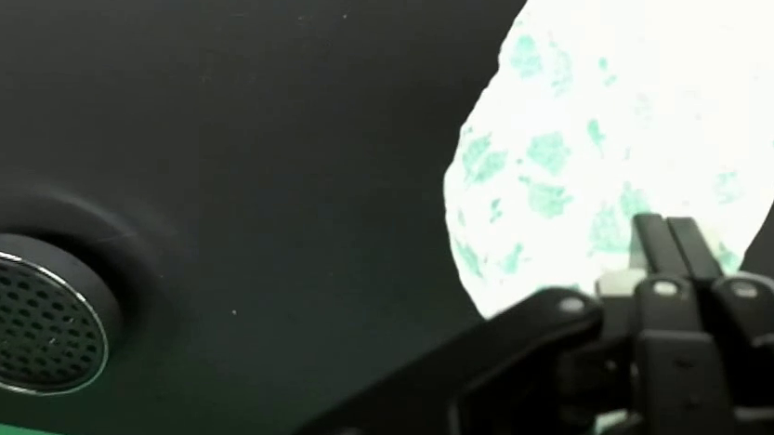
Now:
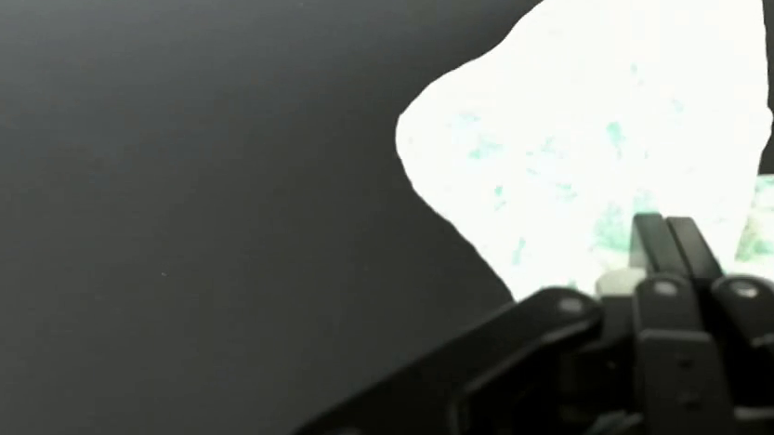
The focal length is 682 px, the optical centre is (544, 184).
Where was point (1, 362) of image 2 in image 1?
out of view
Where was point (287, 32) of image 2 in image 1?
out of view
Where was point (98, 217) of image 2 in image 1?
out of view
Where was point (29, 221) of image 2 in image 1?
out of view
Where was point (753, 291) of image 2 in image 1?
on the gripper
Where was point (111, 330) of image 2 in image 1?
out of view
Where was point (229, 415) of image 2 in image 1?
out of view
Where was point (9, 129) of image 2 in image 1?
out of view
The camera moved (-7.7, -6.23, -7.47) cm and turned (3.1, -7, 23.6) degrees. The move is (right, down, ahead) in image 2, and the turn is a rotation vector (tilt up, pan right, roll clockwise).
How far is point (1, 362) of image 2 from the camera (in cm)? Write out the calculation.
Same point in image 1: out of view, so can't triangulate
Estimated depth ≈ 37.8 cm
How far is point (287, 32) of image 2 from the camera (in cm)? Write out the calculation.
Same point in image 1: out of view, so can't triangulate
Estimated depth ≈ 31.4 cm
